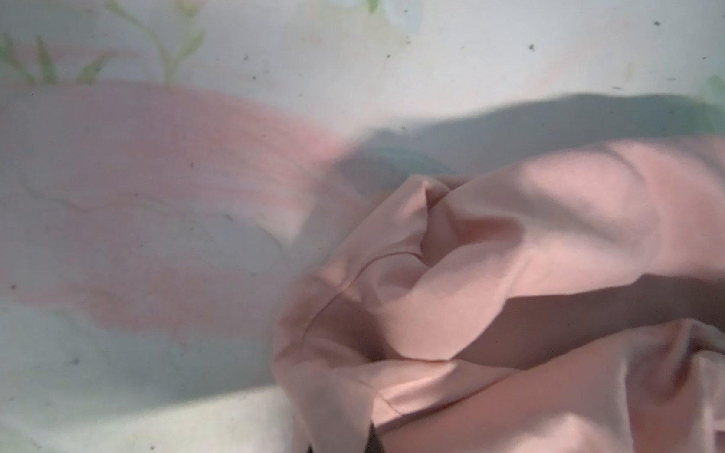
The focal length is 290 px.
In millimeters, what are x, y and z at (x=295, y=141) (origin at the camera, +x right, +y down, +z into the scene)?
(-24, -27, 103)

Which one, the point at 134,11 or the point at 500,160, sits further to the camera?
the point at 500,160

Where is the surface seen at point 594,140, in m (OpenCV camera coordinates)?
(0.104, -0.035, 0.144)

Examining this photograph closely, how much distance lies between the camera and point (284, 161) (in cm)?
10.2

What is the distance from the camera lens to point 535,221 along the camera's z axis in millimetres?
109

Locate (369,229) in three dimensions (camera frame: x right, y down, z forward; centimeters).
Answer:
(0.2, 0.2, 10.6)

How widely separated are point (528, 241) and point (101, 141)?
0.139 m

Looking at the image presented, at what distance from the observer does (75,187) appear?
0.273 ft

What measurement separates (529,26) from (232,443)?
0.191 metres

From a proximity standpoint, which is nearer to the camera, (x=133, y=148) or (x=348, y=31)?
(x=133, y=148)

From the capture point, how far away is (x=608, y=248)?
4.70 inches

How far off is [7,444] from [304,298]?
10.0cm

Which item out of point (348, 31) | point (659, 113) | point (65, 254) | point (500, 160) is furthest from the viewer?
point (659, 113)

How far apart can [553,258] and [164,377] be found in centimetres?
14.2

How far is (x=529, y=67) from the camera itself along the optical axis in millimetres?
133

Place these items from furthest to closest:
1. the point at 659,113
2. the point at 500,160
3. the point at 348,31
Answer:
1. the point at 659,113
2. the point at 500,160
3. the point at 348,31

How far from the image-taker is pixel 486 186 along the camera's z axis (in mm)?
115

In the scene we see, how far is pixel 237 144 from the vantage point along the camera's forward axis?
9.7 centimetres

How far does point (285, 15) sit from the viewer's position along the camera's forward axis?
10.2cm

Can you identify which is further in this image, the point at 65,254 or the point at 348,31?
the point at 348,31

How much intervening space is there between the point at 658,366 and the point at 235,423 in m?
0.175

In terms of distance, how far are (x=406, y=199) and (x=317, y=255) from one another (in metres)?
0.038

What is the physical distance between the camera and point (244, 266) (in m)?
0.098
